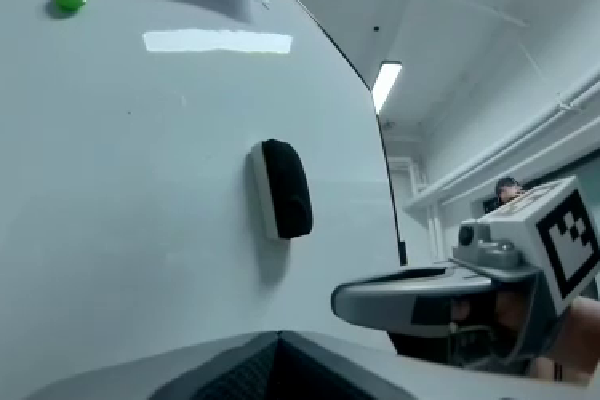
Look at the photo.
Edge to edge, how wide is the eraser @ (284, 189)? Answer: 4.9 cm
